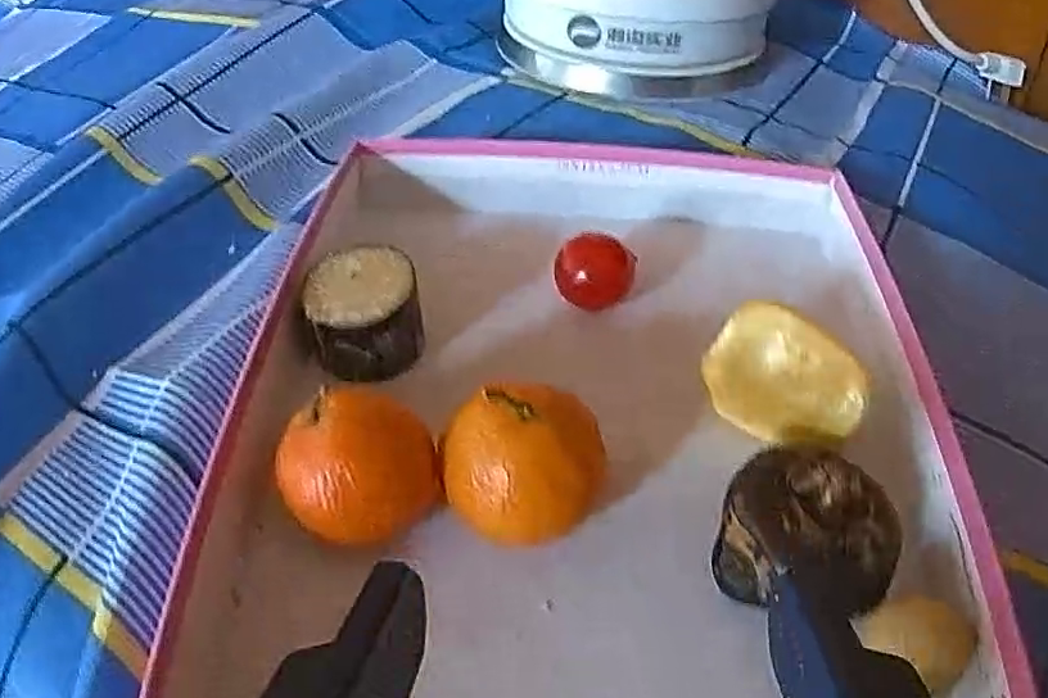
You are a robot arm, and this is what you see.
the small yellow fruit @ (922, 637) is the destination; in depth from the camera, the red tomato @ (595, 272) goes closer
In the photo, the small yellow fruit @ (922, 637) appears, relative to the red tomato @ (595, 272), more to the right.
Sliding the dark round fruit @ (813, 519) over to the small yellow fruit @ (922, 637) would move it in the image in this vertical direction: down.
